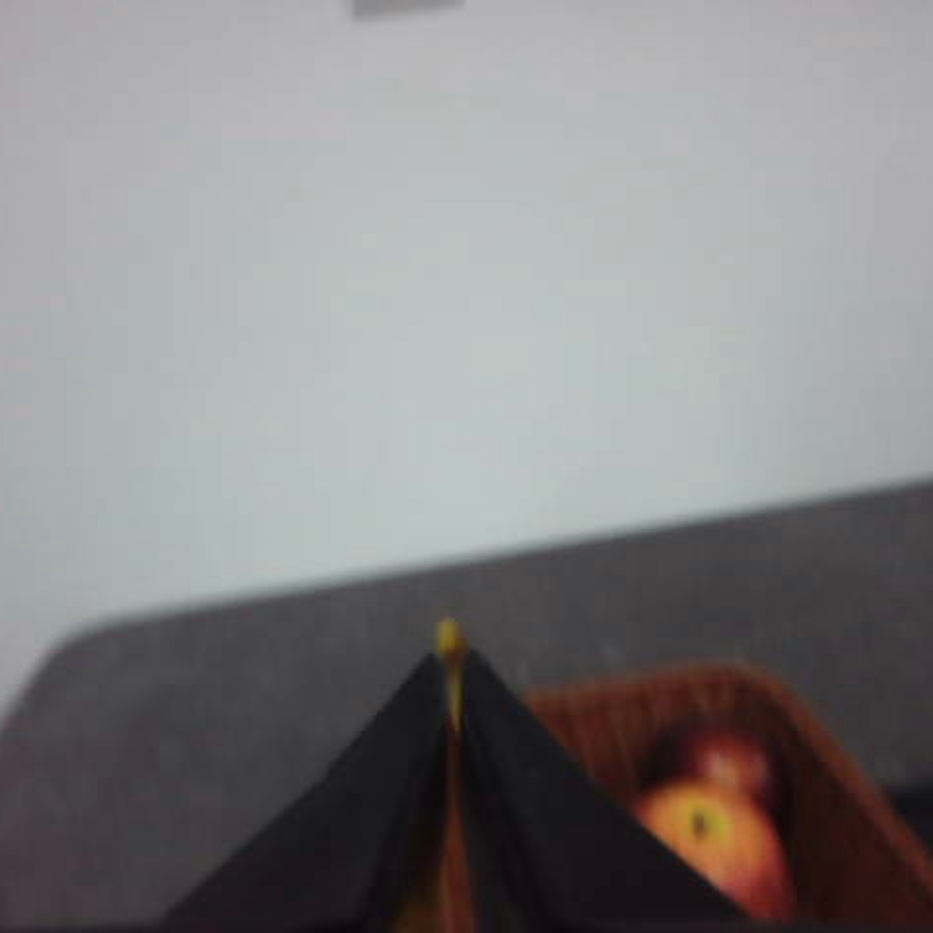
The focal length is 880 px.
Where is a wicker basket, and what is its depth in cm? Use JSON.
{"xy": [860, 865], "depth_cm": 36.6}
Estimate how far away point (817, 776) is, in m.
0.407
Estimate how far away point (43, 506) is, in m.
0.771
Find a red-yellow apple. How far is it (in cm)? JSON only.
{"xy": [714, 827], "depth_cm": 36.3}
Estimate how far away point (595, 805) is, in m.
0.082
